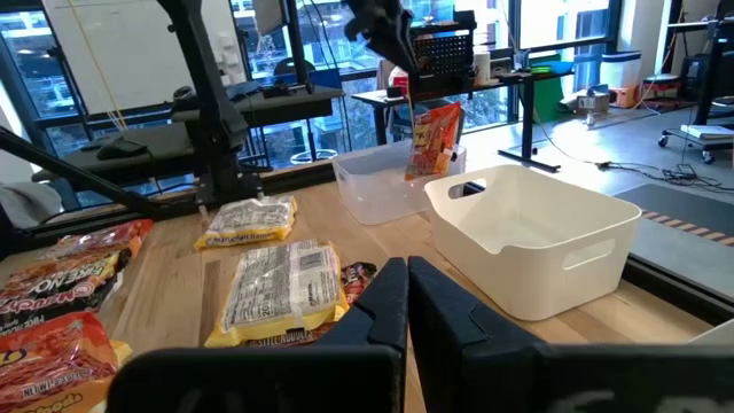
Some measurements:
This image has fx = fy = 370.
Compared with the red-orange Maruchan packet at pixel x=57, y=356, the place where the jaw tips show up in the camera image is higher.
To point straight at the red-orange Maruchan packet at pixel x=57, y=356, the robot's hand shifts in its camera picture down.
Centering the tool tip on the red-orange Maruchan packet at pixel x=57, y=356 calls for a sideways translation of 0.241 m to the left.
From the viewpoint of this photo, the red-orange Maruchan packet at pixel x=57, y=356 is 0.267 m away.
